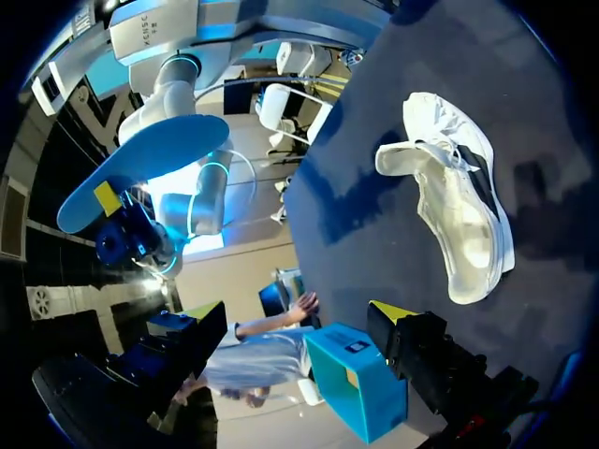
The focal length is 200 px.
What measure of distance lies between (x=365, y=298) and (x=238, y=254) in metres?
1.949

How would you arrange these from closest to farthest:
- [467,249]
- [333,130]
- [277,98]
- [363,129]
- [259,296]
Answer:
[467,249] → [363,129] → [333,130] → [277,98] → [259,296]

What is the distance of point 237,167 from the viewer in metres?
2.181

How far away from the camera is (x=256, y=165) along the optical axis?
220.7 cm

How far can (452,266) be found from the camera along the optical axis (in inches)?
6.85

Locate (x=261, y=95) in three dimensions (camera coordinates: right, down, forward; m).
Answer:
(-0.442, -1.636, 2.003)

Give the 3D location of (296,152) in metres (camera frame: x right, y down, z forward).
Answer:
(-0.015, -0.818, 2.019)

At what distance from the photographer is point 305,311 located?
2.796 ft

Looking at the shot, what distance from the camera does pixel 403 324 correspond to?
2.59 inches

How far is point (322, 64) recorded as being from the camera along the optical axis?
148.3 cm

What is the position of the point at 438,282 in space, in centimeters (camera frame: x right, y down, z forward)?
(24.8, 9.3, 27.5)

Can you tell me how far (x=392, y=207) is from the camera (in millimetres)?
366

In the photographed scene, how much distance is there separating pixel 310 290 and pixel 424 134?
2.796ft

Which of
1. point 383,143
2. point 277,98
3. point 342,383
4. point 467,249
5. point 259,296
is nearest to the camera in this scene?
point 467,249

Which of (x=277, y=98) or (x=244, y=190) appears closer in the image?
(x=277, y=98)

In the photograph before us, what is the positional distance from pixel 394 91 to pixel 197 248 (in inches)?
84.32

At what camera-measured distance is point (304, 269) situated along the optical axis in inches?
37.53

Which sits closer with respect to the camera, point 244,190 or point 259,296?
point 259,296

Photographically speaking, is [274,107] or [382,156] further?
[274,107]

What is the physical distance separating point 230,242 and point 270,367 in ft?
5.386

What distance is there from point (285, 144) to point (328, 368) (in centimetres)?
191.4

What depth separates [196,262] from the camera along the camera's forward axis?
206.5cm

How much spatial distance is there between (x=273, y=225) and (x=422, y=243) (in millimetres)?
2105
